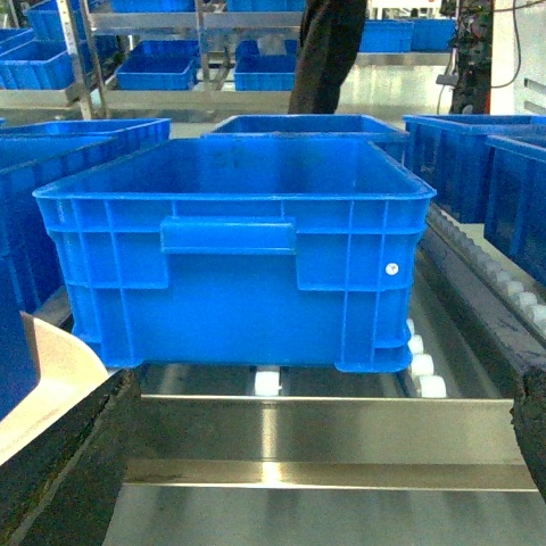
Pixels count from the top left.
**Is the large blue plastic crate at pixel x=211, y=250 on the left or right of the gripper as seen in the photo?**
Left.

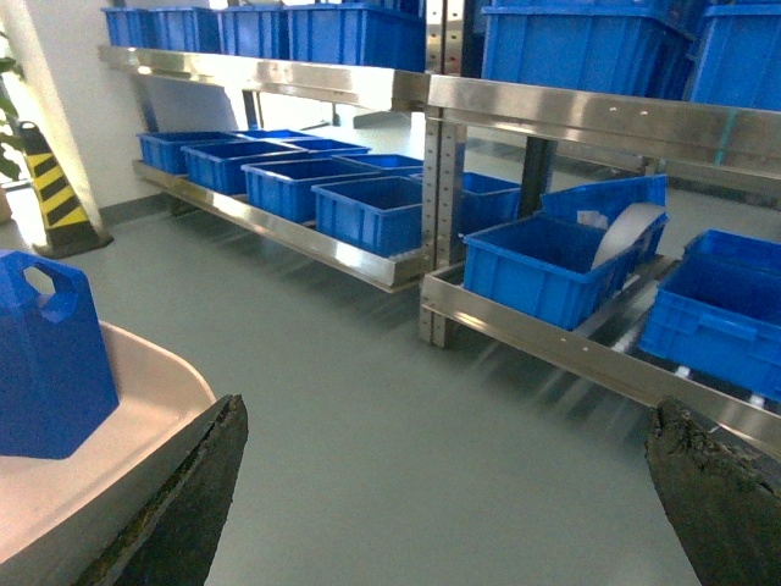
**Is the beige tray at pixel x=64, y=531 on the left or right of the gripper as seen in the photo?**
Left.

